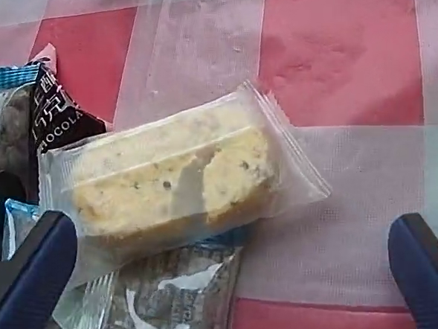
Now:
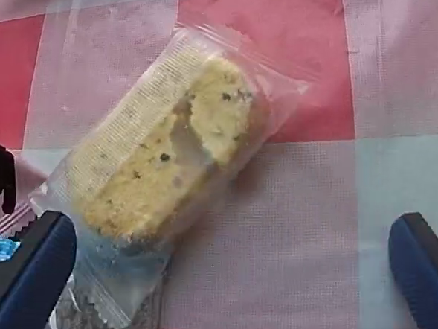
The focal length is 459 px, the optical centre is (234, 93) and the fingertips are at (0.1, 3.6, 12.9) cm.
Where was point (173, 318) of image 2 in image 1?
[247, 286]
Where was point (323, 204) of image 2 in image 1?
[391, 183]
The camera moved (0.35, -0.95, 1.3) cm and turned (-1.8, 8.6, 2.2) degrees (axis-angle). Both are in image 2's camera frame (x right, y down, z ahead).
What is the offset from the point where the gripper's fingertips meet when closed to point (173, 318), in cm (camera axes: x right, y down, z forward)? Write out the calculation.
Same point in image 1: (247, 286)
Lens distortion: too large to triangulate
Estimated depth ≈ 12.1 cm
Right of the camera ≈ -1.8 cm
Down from the camera ≈ 6.5 cm
Offset = (right, down, depth) - fingertips = (-1.8, 6.5, 12.1) - (0.1, 3.6, 12.9) = (-1.9, 2.9, -0.8) cm
If I closed now, would that point be between the fingertips? no
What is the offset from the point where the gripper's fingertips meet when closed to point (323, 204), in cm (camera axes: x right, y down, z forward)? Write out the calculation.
Same point in image 1: (391, 183)
Lens distortion: significant, but it mostly cancels in the depth
With the camera's turn undone = (391, 183) rotated by (1.8, -8.6, -2.2) degrees = (320, 160)
Disparity in y = 160 - 204 = -44 px
Pixels from centre = 160 - 93 = 67 px
Depth = (focal length × move down - pixels from centre × move ahead) / disparity = (459 × (-0.95) - 67 × 1.3) / (-44) = (-436.05 - 87.1) / (-44) = -523.15 / (-44) = 11.9 cm
Right of the camera ≈ 2.4 cm
Down from the camera ≈ 3.0 cm
Offset = (right, down, depth) - fingertips = (2.4, 3.0, 11.9) - (0.1, 3.6, 12.9) = (2.3, -0.6, -1.0) cm
If I closed now, would that point be between the fingertips? maybe
